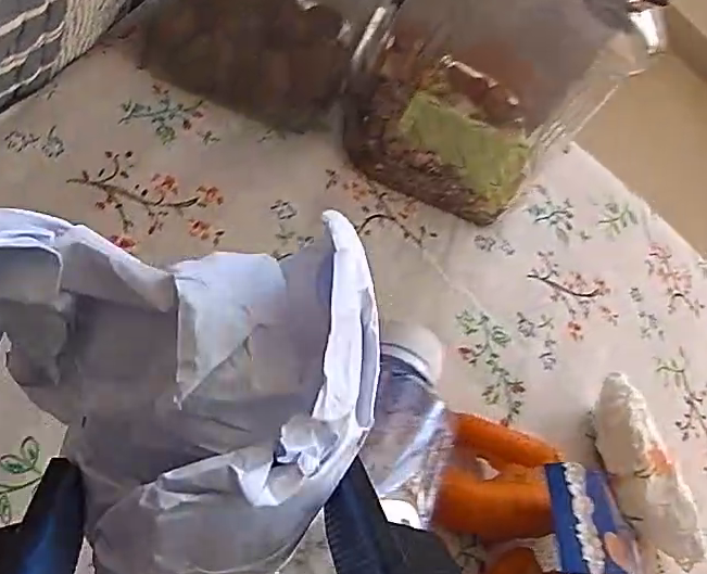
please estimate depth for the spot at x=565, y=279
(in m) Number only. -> 0.335
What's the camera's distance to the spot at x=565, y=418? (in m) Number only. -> 0.287
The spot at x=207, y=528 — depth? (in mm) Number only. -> 96
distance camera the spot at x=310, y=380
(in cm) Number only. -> 9.8
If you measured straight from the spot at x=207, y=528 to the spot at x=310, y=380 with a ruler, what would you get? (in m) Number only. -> 0.028
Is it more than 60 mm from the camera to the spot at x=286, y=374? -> Yes.
